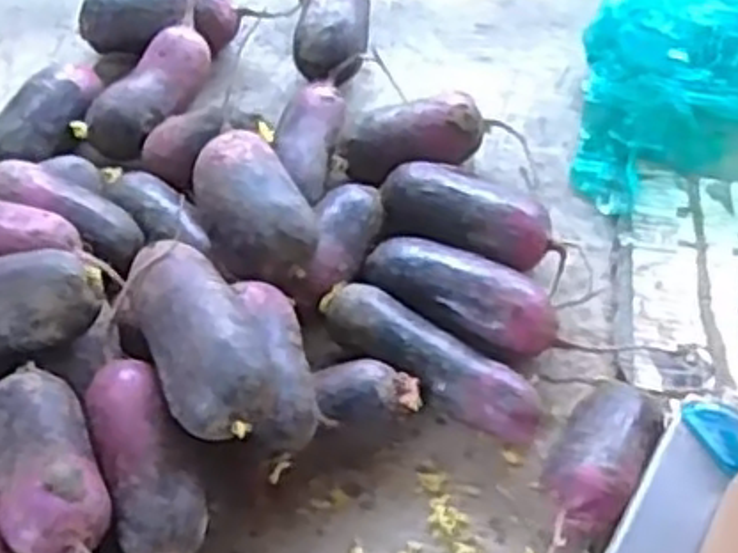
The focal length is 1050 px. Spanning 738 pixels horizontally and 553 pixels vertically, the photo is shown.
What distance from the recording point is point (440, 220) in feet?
2.582

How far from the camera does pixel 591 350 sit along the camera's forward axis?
0.778 meters

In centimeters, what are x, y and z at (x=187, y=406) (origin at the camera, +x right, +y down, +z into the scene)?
(-10.5, 7.5, 59.9)

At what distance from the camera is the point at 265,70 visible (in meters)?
0.927

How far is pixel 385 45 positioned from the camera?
0.946m

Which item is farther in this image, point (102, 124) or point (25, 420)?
point (102, 124)

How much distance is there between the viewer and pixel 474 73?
927 millimetres

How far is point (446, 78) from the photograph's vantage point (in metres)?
0.932

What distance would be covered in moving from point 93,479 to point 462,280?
30.0 cm

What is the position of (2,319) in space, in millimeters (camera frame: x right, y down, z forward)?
(-223, 26, 624)

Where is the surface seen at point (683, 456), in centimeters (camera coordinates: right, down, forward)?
(18.7, 10.8, 64.1)

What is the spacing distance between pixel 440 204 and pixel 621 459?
0.760ft

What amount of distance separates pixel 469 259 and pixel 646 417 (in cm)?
16.6

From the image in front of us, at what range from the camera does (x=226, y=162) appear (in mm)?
733

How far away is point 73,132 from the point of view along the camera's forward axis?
33.38 inches

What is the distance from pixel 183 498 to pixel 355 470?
0.168 m

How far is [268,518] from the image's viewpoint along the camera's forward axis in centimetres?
73.0

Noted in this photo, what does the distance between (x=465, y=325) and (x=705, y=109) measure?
278 mm

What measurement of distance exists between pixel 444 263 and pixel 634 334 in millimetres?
151
